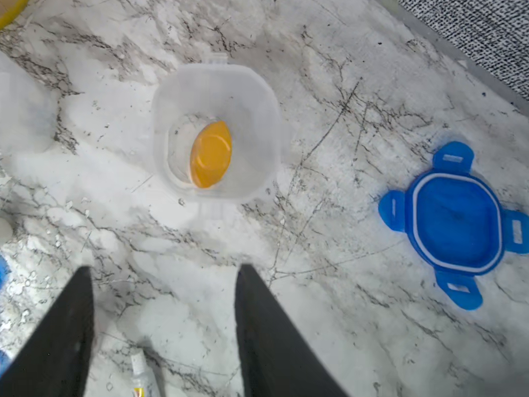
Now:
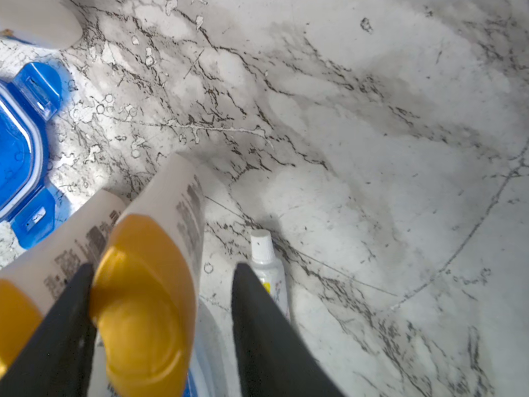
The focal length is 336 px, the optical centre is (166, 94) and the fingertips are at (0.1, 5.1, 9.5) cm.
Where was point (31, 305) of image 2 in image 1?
out of view
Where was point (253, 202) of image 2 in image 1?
[133, 329]
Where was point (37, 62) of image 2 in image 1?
out of view
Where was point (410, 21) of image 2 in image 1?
[204, 196]
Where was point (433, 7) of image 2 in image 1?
[214, 186]
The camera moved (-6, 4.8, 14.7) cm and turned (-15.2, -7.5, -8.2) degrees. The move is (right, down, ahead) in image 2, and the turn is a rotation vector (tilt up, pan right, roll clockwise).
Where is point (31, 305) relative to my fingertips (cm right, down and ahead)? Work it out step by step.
In image 1: out of view, so can't triangulate
Depth by eye ≈ 10.1 cm
Right of the camera ≈ -4.0 cm
Down from the camera ≈ 5.9 cm
Offset = (right, down, depth) - fingertips = (-4.0, 5.9, 10.1) - (0.1, 5.1, 9.5) = (-4.1, 0.8, 0.6) cm
Between the fingers? maybe
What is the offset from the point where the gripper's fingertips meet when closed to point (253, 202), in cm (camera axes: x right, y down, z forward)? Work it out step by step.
In image 1: (133, 329)
Lens distortion: small
With the camera's turn undone = (133, 329) rotated by (15.2, 7.5, 8.2) degrees = (156, 211)
Parallax in x = 156 - 253 = -97 px
Pixels from centre = 156 - 166 = -10 px
Depth = (focal length · move right - pixels from centre · move ahead) / parallax = (336 · (-6) - (-10) · 14.7) / (-97) = (-2016 - (-147)) / (-97) = -1869 / (-97) = 19.3 cm
Right of the camera ≈ 5.0 cm
Down from the camera ≈ 5.8 cm
Offset = (right, down, depth) - fingertips = (5.0, 5.8, 19.3) - (0.1, 5.1, 9.5) = (4.9, 0.7, 9.8) cm
Between the fingers? no
